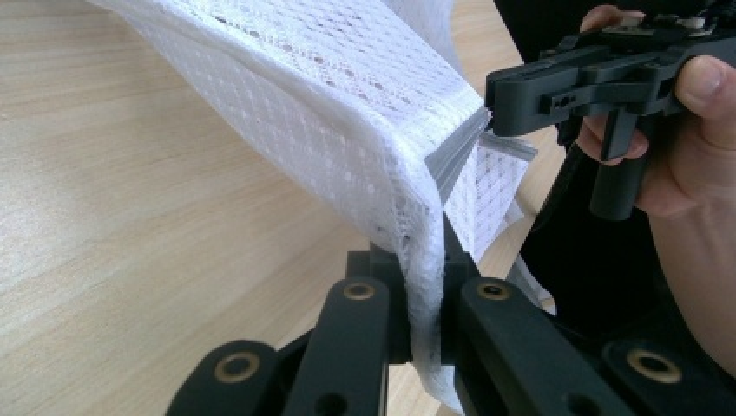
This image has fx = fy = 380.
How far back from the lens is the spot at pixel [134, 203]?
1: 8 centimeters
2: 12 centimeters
2
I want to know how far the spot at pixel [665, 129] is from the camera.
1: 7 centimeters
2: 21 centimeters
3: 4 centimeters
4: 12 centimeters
2
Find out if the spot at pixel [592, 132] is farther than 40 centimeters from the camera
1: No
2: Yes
1
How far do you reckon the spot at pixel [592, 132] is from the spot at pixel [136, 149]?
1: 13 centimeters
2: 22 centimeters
2
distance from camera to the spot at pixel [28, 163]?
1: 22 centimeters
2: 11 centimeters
2
